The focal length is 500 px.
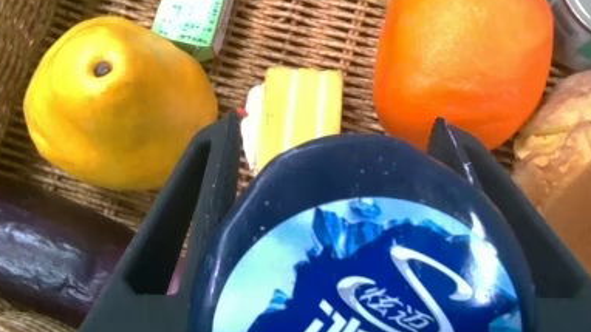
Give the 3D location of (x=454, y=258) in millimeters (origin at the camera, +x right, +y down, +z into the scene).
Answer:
(20, 12, 63)

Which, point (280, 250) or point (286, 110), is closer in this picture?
point (280, 250)

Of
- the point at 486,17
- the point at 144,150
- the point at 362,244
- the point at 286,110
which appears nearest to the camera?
the point at 362,244

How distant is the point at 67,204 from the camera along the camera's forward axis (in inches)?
7.74

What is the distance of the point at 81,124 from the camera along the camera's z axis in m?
0.160

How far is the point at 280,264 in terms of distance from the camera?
63 millimetres

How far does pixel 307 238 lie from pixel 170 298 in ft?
0.082

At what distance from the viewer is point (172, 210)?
3.57 inches

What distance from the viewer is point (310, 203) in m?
0.065

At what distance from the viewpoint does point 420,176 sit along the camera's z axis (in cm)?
6.7

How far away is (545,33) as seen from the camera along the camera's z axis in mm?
159

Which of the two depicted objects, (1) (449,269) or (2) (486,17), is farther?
(2) (486,17)

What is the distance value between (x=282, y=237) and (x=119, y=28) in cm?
12.3

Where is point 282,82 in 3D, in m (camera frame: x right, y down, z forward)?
(-0.005, -0.033, 0.201)

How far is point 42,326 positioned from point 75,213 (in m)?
0.042

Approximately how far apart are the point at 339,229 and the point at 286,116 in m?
0.139

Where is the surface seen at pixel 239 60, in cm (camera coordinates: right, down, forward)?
(-2.6, -4.9, 23.5)

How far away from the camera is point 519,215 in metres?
0.090

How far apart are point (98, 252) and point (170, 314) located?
0.415 ft

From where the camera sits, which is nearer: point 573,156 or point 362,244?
point 362,244

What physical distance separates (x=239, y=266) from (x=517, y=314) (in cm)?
3.6

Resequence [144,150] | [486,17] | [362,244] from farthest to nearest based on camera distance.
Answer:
[144,150] → [486,17] → [362,244]

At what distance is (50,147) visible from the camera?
179 millimetres
